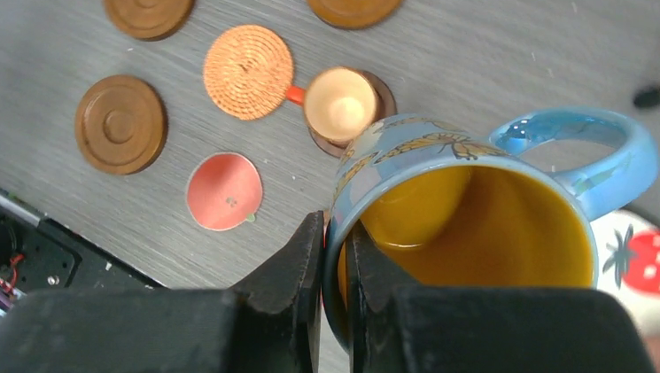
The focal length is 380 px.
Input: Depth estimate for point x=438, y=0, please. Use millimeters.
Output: About 367 mm.
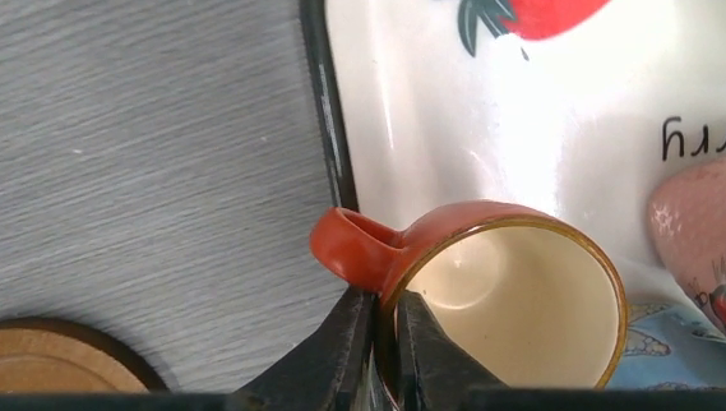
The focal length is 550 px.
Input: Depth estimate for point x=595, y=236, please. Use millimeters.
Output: About 213 mm.
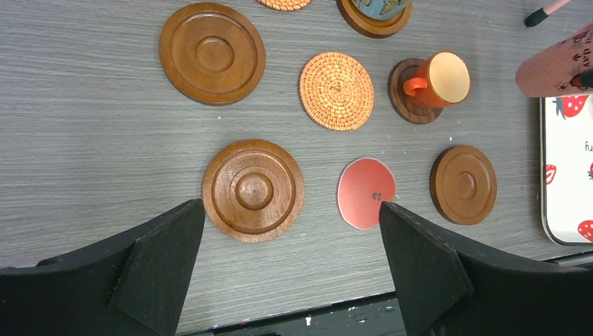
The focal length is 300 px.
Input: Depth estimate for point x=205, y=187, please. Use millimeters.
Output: About 305 mm.
